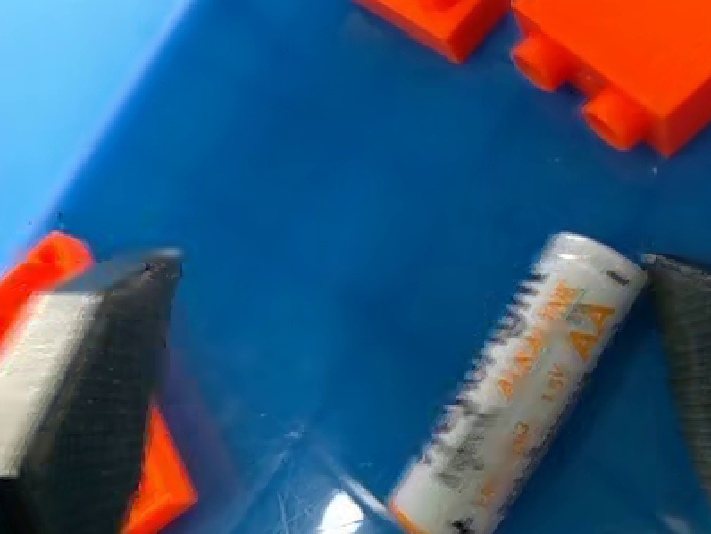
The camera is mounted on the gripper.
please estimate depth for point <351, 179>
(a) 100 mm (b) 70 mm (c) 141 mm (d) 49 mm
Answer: (c) 141 mm
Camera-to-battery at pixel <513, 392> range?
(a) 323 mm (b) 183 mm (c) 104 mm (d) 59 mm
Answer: (c) 104 mm
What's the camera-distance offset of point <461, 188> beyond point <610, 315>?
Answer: 25 mm
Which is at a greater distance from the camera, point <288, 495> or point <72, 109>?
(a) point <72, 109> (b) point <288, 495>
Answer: (a) point <72, 109>
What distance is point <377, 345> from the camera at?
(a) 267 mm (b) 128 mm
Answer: (b) 128 mm
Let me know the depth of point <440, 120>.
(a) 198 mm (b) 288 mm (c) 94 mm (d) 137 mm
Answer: (d) 137 mm
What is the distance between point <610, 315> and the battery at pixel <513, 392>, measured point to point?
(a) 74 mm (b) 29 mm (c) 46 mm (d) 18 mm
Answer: (d) 18 mm
